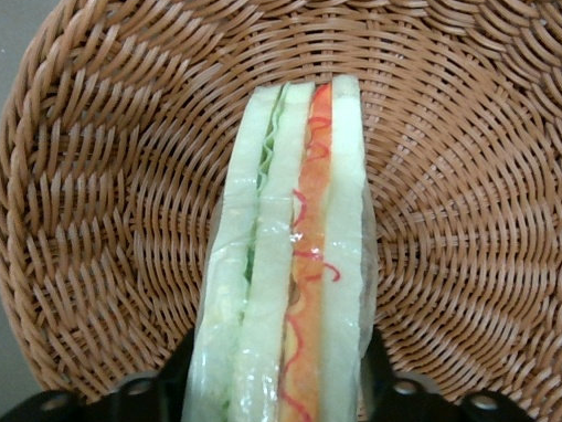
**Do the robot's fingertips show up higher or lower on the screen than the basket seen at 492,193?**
lower

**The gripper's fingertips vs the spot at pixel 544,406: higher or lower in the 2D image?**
higher

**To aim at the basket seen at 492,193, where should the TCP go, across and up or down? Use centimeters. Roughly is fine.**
right 9 / up 5

